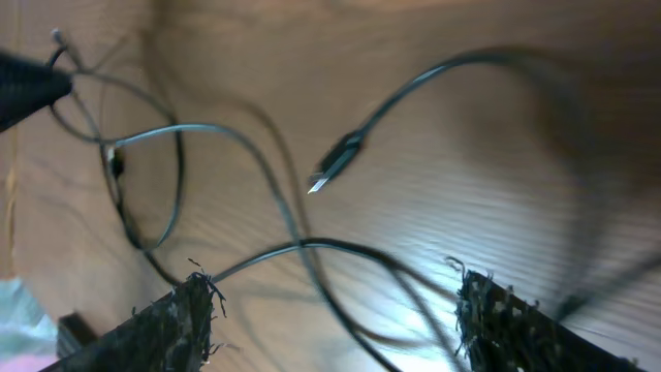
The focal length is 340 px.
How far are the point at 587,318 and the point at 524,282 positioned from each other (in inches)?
1.02

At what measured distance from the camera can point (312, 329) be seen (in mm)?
228

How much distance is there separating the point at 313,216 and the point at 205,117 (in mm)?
144

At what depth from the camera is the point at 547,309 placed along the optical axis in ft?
0.48

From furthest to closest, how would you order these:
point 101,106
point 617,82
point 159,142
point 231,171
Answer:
point 101,106 > point 159,142 > point 231,171 > point 617,82

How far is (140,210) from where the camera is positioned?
0.37 m

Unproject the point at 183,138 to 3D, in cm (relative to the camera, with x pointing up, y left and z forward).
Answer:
(4.3, 13.5, 31.4)

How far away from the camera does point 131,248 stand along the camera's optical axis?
0.38 metres

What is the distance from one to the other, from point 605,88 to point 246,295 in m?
0.26

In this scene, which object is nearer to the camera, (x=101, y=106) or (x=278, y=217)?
(x=278, y=217)

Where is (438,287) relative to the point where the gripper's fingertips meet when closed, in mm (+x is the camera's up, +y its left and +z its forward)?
(-20, -59, 82)

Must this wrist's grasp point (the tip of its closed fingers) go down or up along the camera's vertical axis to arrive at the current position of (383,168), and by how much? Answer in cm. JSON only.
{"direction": "up", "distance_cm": 4.4}

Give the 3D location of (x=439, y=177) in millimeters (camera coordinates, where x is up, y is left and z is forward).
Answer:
(4, -58, 175)

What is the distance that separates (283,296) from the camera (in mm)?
243

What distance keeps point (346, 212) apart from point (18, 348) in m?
0.98

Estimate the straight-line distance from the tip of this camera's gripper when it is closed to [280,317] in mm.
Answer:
167

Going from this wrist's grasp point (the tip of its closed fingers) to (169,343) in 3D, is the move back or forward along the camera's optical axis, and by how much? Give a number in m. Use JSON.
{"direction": "back", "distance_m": 0.019}

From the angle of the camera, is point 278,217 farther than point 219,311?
No

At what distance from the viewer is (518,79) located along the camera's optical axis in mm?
152

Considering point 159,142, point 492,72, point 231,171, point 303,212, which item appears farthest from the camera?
point 159,142

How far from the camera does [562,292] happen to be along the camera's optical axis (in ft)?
0.47

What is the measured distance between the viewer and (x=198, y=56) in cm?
29.6

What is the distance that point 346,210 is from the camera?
0.21m

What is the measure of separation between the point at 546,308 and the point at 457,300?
0.04 meters

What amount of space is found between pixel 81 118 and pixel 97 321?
0.917 feet

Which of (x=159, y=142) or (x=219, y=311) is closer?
(x=219, y=311)

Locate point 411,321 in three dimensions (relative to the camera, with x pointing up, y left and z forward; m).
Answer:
(-0.076, -0.047, 0.186)
